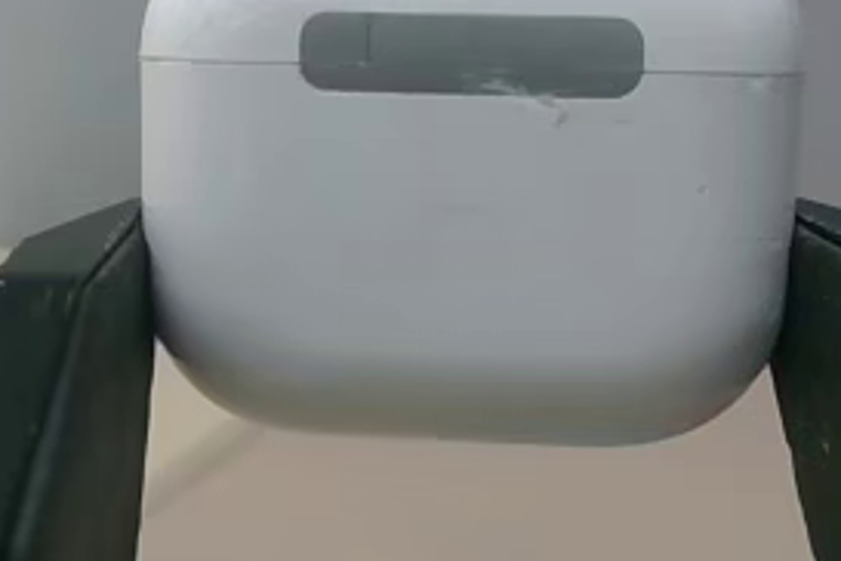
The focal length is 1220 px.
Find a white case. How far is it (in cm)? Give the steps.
Position in the image: (479, 164)
Edge pixels: (143, 164), (796, 164)
Size in pixels = 796 - 143 = 653 px
Physical size ≈ 4.8 cm
Depth = focal length × physical size / size in pixels = 1220 × 4.8 / 653 = 9.0 cm
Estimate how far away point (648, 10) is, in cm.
8.5
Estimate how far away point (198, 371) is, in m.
0.094
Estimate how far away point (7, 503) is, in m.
0.062
